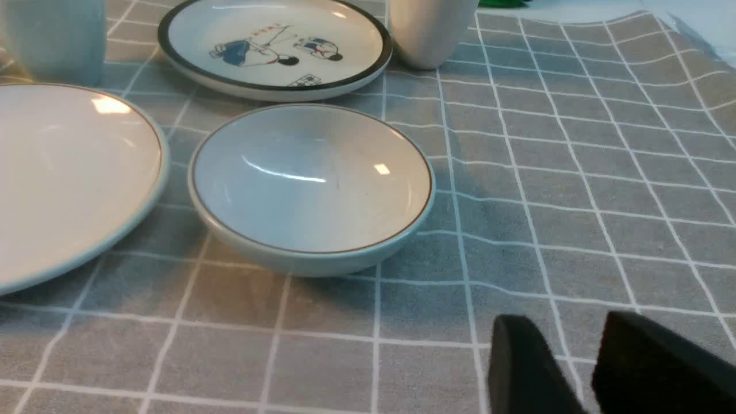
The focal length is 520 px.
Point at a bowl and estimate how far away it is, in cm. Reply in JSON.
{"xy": [311, 183], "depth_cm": 32.2}
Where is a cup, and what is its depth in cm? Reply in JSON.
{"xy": [55, 38], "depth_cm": 35.4}
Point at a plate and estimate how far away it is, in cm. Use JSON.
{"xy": [62, 172], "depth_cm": 30.7}
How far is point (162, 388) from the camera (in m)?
0.226
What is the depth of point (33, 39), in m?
0.352
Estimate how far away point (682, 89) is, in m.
0.487
